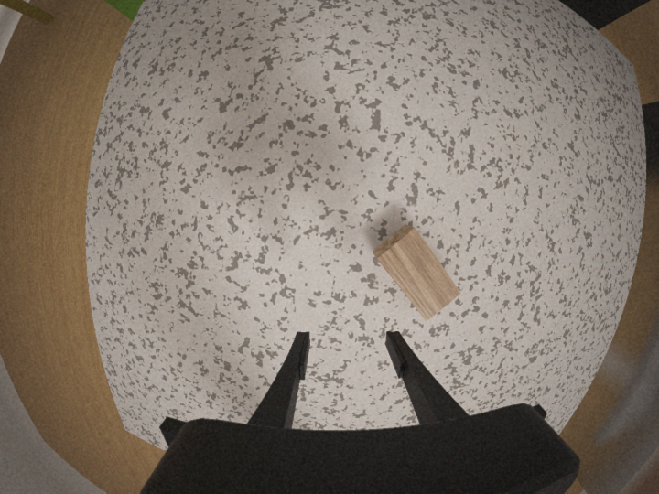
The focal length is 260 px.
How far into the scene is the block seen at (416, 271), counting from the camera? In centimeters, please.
17.4 centimetres
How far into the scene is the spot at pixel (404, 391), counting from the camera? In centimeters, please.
22.2 centimetres
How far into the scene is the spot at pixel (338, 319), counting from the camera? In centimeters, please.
21.1 centimetres
